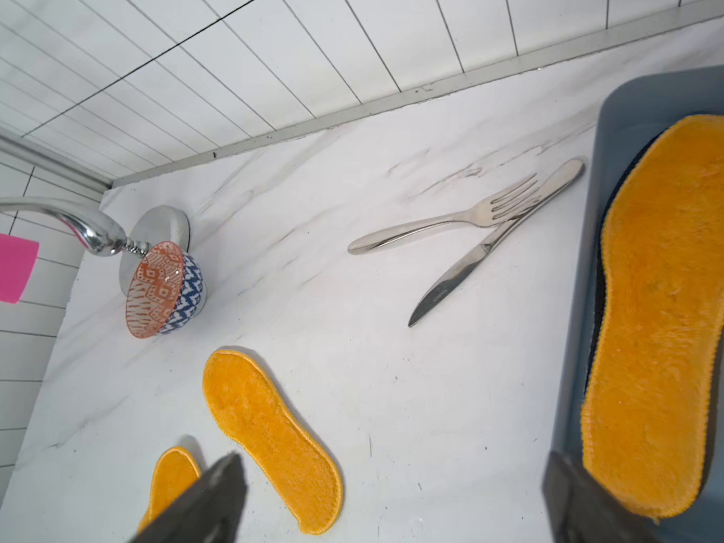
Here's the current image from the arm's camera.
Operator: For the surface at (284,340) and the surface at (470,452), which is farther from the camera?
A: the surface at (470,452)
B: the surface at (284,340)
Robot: B: the surface at (284,340)
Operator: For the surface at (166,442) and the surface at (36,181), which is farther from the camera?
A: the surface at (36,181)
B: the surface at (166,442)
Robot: A: the surface at (36,181)
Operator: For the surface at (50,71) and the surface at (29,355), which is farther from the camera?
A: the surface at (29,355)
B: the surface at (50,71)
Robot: A: the surface at (29,355)
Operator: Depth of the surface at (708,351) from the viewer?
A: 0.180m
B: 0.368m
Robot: A: 0.180m
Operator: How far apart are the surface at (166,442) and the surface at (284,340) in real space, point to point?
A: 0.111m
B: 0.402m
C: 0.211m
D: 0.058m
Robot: C: 0.211m
